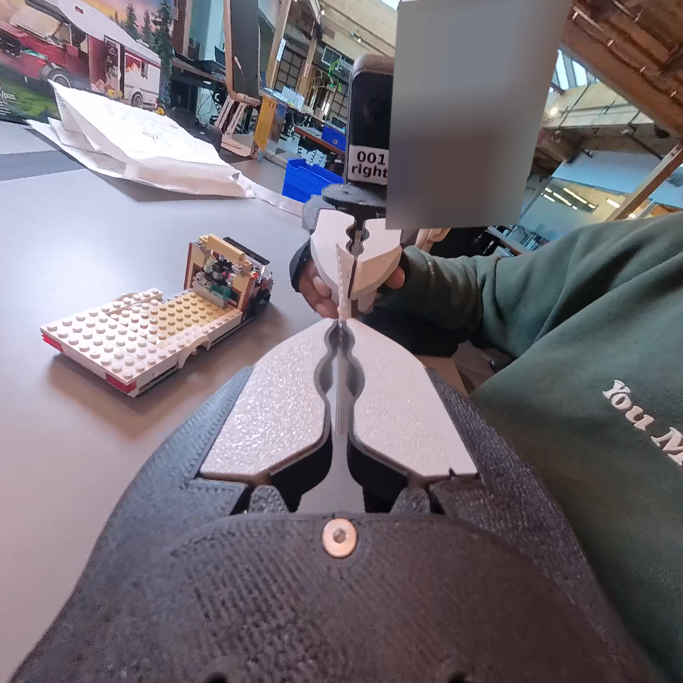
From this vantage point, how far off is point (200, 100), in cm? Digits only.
351.7
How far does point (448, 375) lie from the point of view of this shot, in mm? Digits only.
377
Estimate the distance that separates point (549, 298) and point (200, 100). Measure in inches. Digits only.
186.5
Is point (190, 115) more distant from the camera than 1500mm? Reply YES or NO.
NO
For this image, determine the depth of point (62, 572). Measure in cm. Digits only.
12.0
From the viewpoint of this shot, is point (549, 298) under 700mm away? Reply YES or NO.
YES
